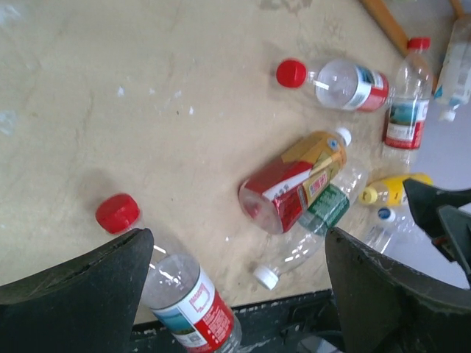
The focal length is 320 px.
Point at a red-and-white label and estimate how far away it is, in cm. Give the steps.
Location: (405, 118)
Edge pixels: (399, 148), (409, 100)
Apparent size = √((409 - 399)² + (148 - 100)²) = 49 px
Real size ≈ 8.6 cm
Distance = focal length · real size / apparent size = 320 · 8.6 / 49 = 56.2 cm
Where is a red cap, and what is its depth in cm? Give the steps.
Location: (117, 213)
Edge pixels: (100, 224), (135, 202)
Apparent size = √((135 - 100)² + (224 - 202)²) = 41 px
Real size ≈ 3.1 cm
Distance = focal length · real size / apparent size = 320 · 3.1 / 41 = 24.2 cm
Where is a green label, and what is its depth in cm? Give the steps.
Location: (321, 217)
Edge pixels: (309, 230), (342, 192)
Apparent size = √((342 - 309)² + (230 - 192)²) = 50 px
Real size ≈ 7.2 cm
Distance = focal length · real size / apparent size = 320 · 7.2 / 50 = 46.1 cm
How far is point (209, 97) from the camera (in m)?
0.33
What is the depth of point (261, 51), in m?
0.36
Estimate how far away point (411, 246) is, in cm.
77.9
